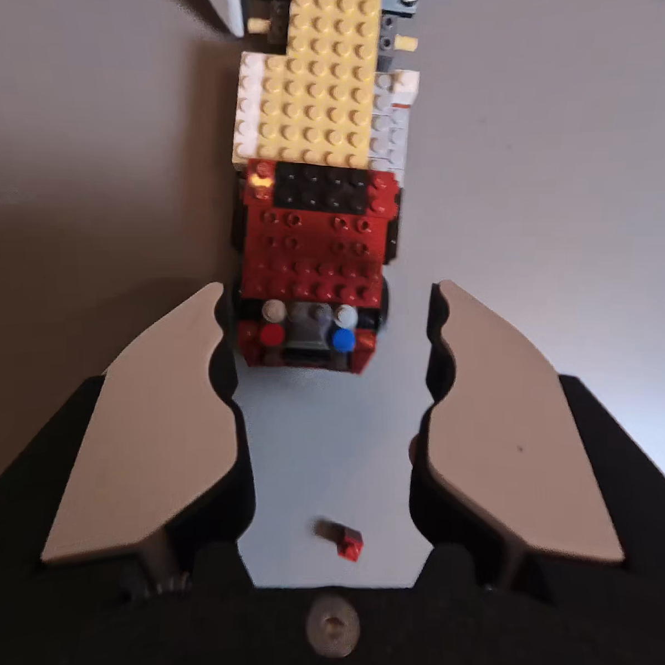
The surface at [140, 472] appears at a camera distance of 7.2 cm.
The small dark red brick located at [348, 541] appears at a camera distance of 17.7 cm.
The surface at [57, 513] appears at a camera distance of 6.6 cm.
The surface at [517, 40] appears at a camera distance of 18.1 cm.
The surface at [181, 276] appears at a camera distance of 17.8 cm.
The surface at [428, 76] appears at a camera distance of 18.0 cm.
